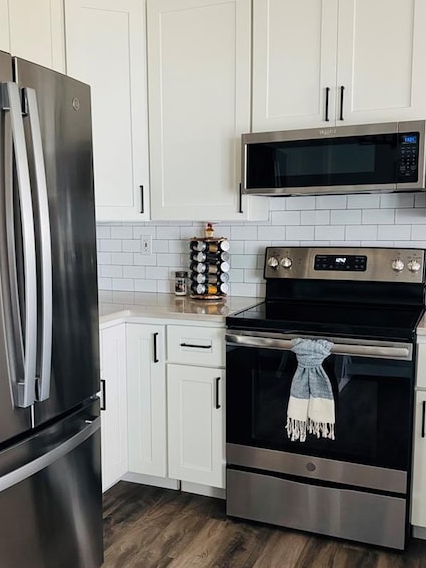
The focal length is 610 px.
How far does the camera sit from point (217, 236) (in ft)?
10.5

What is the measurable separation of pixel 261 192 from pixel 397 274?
2.40 feet

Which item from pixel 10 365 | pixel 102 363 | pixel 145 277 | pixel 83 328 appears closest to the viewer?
pixel 10 365

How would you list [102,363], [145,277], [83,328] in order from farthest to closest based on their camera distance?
[145,277] > [102,363] > [83,328]

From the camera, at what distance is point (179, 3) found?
112 inches

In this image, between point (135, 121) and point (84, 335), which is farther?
point (135, 121)

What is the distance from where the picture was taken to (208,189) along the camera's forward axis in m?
2.91

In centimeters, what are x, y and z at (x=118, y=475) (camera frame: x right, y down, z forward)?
(-44, 90, 282)

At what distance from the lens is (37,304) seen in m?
1.75

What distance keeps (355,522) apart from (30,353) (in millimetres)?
1520

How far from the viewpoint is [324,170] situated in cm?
260

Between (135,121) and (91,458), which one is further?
(135,121)

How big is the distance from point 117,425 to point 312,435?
907 mm

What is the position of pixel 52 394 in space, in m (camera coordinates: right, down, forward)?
(-0.50, 0.34, 1.87)

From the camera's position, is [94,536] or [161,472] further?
[161,472]

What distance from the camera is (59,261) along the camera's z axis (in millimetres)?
1861

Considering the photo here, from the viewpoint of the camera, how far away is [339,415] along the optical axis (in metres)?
2.42

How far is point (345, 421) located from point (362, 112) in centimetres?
128

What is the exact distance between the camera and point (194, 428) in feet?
8.97

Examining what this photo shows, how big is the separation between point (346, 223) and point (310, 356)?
2.76 ft

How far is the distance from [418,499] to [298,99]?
174cm

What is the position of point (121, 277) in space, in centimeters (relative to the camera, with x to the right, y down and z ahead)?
(-52, -4, 346)

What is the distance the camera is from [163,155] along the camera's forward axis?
2976 millimetres
